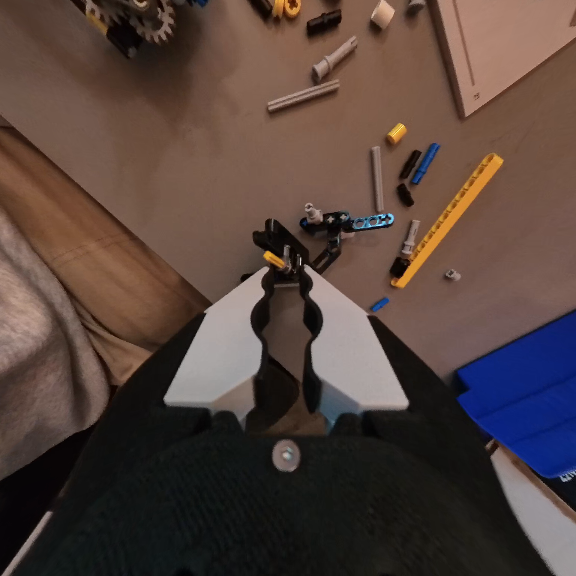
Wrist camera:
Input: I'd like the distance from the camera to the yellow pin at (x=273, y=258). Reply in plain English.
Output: It's about 4.9 inches away.
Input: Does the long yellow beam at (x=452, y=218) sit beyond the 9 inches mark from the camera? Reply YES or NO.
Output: NO
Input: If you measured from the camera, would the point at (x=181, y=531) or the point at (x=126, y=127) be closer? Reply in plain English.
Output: It's the point at (x=181, y=531).
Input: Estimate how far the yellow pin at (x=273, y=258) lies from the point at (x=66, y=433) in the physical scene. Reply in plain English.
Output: ~11.2 inches
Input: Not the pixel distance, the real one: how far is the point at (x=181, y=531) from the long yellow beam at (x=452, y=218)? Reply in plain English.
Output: Straight line: 8.0 inches.
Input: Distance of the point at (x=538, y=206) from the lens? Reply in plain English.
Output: It's roughly 7.0 inches from the lens.
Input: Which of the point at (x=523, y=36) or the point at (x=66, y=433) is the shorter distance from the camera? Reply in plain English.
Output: The point at (x=523, y=36), I think.
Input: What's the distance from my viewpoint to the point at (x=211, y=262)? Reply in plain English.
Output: Maybe 6.8 inches.
